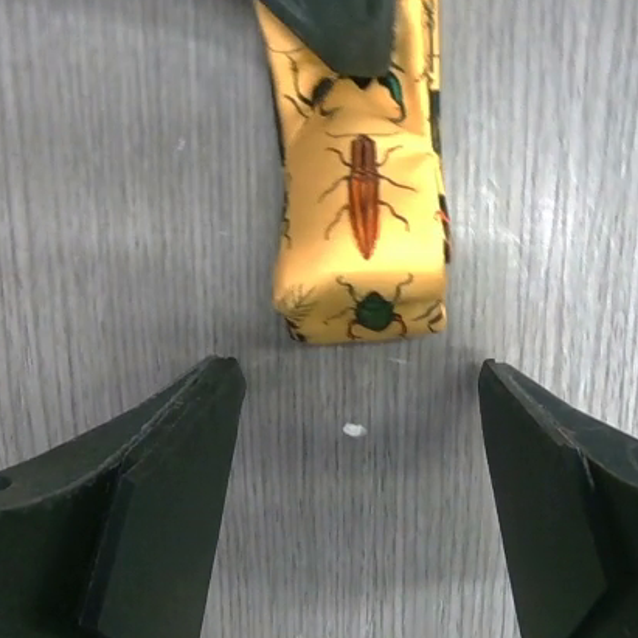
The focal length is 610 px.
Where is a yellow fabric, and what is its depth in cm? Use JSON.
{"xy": [365, 233], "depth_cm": 12.0}
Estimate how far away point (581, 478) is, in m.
0.083
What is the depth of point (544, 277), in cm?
15.3
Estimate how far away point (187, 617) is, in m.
0.108
